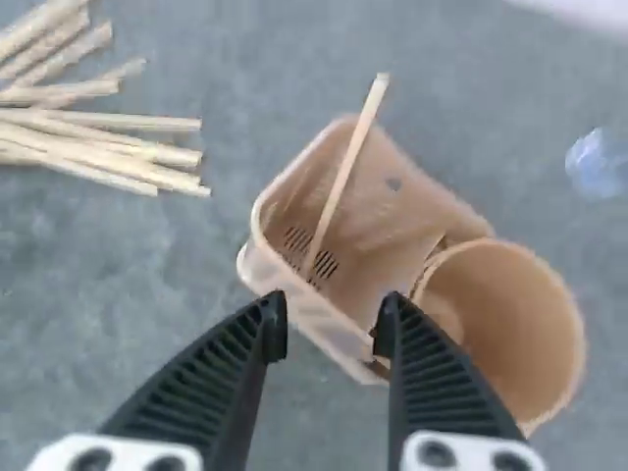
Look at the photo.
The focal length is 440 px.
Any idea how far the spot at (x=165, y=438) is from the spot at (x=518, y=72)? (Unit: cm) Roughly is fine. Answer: It's about 45 cm.
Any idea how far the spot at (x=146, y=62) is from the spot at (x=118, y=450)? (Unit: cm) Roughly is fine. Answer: It's about 33 cm.
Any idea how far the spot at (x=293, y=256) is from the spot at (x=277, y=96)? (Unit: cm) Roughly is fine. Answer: It's about 13 cm.
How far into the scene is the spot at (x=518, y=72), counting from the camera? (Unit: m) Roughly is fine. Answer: Roughly 0.42 m.
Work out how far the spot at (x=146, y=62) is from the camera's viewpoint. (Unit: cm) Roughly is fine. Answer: Looks like 34 cm.
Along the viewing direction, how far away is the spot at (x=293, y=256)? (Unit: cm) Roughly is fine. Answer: That's 32 cm.
